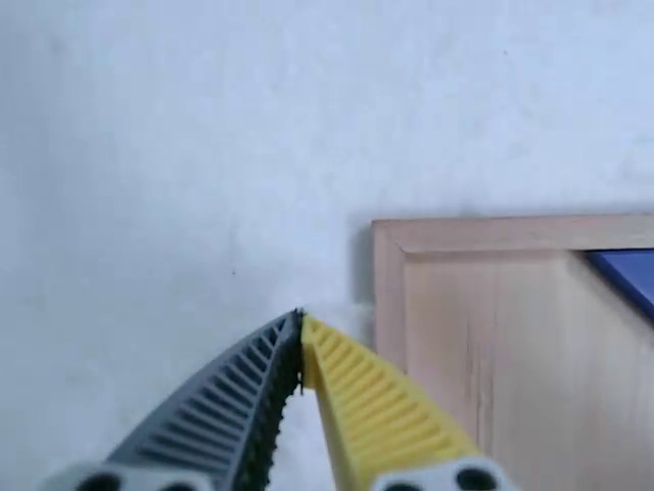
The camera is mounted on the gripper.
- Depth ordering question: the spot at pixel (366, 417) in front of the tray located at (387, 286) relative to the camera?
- yes
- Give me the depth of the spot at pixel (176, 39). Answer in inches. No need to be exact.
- 6 in
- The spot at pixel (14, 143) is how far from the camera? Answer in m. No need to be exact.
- 0.14 m
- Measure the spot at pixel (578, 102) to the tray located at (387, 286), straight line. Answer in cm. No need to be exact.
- 8 cm
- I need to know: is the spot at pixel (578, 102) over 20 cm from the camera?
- no
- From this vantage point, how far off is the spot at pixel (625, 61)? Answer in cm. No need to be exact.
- 14 cm
